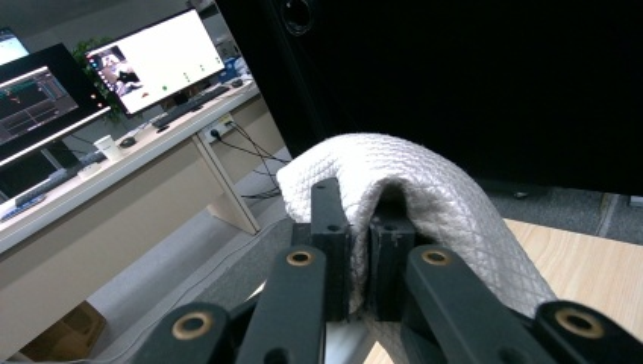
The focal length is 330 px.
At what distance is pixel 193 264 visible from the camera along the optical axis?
6.400 feet

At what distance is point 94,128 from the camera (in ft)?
5.907

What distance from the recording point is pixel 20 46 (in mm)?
3790

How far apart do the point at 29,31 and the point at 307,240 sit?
17.610 ft

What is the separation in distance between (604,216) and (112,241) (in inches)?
77.58

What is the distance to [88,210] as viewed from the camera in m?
1.354

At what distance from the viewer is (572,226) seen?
47.08 inches

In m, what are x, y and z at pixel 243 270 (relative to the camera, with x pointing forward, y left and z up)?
(1.725, 0.408, -0.463)

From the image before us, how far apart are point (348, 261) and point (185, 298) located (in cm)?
188.3

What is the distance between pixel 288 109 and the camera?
5.126 feet

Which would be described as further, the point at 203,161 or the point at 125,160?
the point at 203,161

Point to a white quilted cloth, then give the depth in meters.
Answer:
(423, 188), 0.087 meters

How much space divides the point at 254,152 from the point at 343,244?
178.4 cm

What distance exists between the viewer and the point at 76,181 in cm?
137.7

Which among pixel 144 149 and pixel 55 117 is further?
pixel 55 117

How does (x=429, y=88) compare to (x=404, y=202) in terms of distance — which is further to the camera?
(x=429, y=88)

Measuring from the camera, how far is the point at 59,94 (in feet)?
5.160

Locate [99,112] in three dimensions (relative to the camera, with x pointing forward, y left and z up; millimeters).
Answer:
(1697, 1153, 361)
